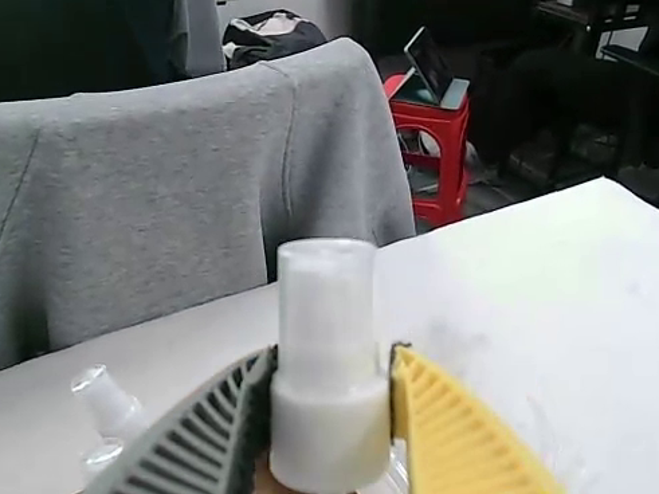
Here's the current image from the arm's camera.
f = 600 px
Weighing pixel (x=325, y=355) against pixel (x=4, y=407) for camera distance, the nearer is pixel (x=325, y=355).
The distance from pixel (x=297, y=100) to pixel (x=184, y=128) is 102 mm.
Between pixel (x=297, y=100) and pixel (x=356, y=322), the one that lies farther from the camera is pixel (x=297, y=100).
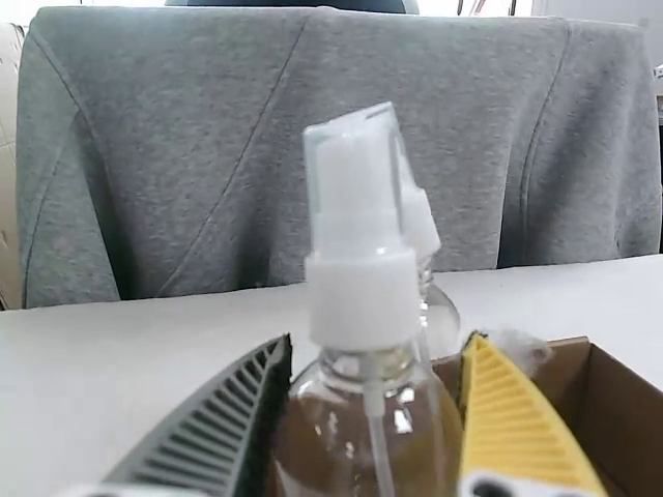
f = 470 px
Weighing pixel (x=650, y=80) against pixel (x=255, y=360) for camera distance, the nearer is pixel (x=255, y=360).
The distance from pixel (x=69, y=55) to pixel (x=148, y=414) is 230 mm.
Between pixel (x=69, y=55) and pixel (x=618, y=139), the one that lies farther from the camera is pixel (x=618, y=139).
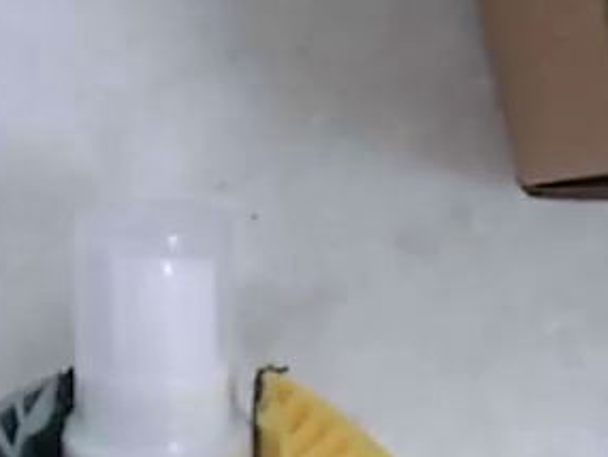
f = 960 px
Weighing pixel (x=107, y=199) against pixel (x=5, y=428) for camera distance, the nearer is pixel (x=5, y=428).
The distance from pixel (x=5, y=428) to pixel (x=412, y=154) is 68 mm.
